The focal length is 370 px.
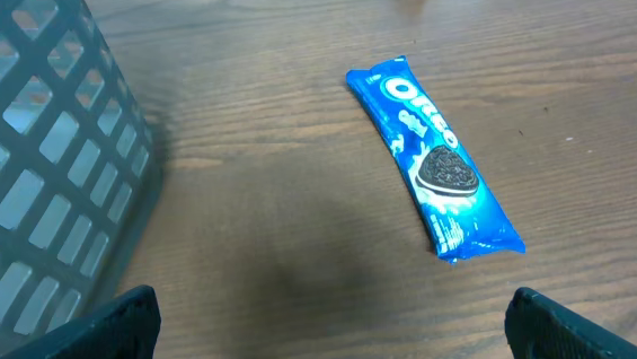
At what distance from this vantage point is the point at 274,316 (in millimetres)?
244

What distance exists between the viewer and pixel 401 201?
0.281 metres

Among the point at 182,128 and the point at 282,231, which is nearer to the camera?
the point at 282,231

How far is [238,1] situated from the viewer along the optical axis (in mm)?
456

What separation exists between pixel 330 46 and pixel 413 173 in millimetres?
190

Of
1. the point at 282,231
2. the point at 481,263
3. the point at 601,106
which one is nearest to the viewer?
the point at 481,263

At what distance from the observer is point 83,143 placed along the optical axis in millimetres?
202

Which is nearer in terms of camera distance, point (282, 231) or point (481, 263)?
point (481, 263)

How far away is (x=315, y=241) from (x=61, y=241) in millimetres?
153

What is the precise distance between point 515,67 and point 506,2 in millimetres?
110

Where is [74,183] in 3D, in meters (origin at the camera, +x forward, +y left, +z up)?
(0.199, 0.131, -0.002)

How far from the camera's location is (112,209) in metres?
0.235

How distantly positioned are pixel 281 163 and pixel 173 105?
0.447 feet

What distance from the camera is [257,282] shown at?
25.8cm

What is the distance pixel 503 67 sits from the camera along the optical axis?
0.350m

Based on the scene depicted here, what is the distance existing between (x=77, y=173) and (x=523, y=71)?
1.220ft

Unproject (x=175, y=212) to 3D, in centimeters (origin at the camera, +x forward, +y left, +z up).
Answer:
(29.6, 11.4, -2.7)

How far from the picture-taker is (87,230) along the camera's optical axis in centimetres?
21.4

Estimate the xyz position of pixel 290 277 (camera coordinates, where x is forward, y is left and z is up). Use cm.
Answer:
(25.8, 2.0, -6.8)

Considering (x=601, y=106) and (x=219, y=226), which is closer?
(x=219, y=226)

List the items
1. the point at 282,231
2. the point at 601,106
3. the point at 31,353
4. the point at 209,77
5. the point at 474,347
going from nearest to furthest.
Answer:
1. the point at 31,353
2. the point at 474,347
3. the point at 282,231
4. the point at 601,106
5. the point at 209,77

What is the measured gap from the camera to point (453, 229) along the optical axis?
23.9 cm

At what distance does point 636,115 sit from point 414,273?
0.246 metres
